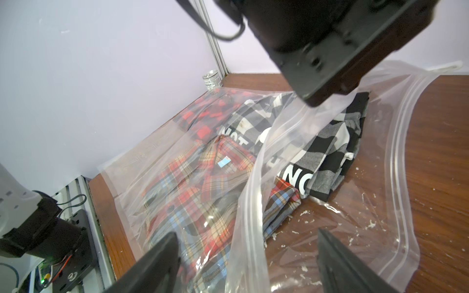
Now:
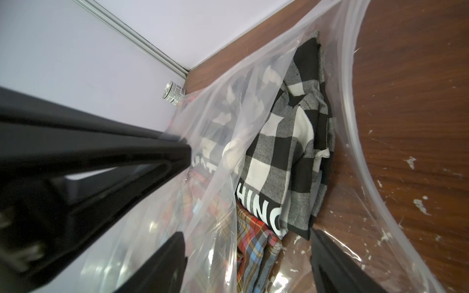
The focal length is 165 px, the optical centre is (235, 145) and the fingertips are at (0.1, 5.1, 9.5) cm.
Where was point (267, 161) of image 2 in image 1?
[304, 148]
